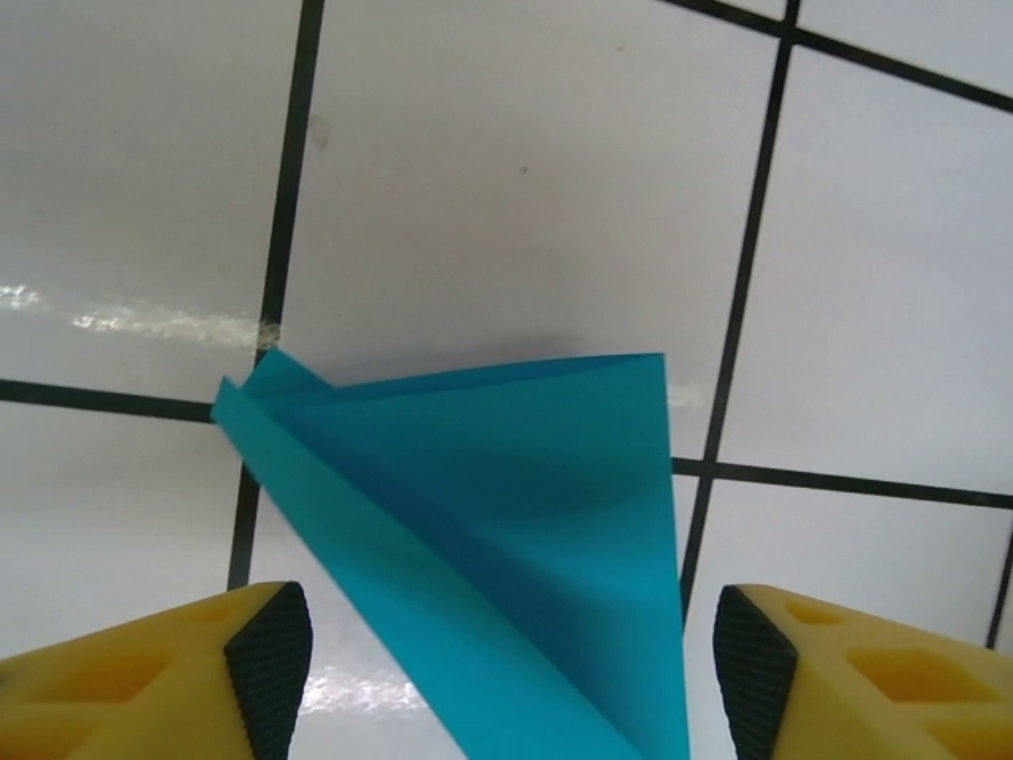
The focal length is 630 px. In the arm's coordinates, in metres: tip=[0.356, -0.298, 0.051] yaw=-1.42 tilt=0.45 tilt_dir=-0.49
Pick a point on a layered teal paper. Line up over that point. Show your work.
Layered teal paper: pixel (483, 507)
Where the gripper would land: (477, 556)
Error right in the image ≈ 0.001 m
Error up in the image ≈ 0.009 m
Image right, in the arm's axes = (cos(yaw), sin(yaw)) = (cos(-1.42), sin(-1.42)) = (0.150, -0.989)
Image up, in the arm's axes = (-sin(yaw), cos(yaw)) = (0.989, 0.150)
Move = error right · image right + error up · image up = 0.001 · (0.150, -0.989) + 0.009 · (0.989, 0.150) = (0.009, 0.000) m
Goal = tip + move = (0.356, -0.298) + (0.009, 0.000) = (0.365, -0.298) m
Distance to move = √(0.009² + 0.000²) = 0.009 m
Lined up before moving (within 0.02 m)? 0.009 < 0.02, so yes
